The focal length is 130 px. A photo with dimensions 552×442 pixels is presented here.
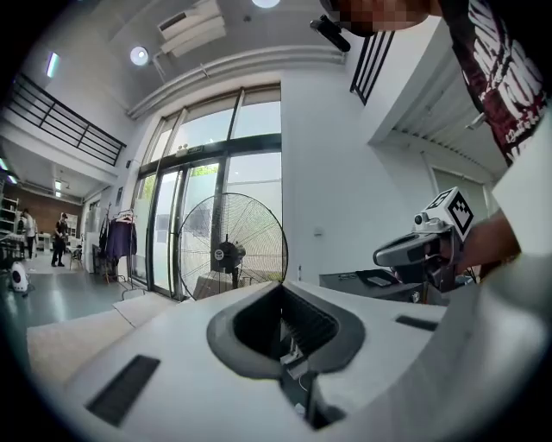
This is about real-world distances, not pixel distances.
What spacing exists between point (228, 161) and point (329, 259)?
2033 millimetres

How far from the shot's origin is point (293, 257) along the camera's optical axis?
1320 mm

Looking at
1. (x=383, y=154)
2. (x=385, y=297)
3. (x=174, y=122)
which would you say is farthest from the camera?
(x=174, y=122)

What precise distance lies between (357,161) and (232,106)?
2.743 metres

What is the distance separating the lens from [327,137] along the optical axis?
4.865 ft

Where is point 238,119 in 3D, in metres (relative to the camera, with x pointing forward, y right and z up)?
(2.127, -0.749, 1.904)

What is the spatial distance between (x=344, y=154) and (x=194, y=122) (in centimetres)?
326.9

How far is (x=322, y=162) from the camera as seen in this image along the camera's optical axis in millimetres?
1441

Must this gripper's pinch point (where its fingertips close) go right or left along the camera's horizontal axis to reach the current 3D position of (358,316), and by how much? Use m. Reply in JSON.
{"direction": "right", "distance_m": 0.028}

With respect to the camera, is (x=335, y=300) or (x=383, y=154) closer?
(x=335, y=300)

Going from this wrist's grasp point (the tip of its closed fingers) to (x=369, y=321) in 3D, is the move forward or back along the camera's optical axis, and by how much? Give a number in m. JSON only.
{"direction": "back", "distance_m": 0.072}

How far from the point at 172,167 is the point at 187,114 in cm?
176.5

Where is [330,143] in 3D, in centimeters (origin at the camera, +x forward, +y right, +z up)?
(146.5, 68.4, 94.2)

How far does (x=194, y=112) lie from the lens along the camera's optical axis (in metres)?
2.440

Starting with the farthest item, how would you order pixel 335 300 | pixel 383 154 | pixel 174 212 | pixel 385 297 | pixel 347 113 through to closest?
pixel 174 212, pixel 347 113, pixel 383 154, pixel 385 297, pixel 335 300

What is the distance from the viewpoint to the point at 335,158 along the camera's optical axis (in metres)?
1.428

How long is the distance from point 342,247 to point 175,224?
8.218ft

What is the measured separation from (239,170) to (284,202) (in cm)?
102.2

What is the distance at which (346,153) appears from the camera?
55.93 inches

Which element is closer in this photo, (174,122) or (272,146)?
(272,146)

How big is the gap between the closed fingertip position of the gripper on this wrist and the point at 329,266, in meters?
1.349

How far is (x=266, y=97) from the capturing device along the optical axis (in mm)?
2174

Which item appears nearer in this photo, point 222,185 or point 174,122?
point 222,185

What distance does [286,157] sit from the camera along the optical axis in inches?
59.22

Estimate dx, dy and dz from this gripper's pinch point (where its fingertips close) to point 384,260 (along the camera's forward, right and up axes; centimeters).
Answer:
(5.2, 15.6, -1.2)

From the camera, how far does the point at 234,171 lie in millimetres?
1949

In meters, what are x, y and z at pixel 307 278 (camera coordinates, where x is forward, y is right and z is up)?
(1.267, 0.316, -0.635)
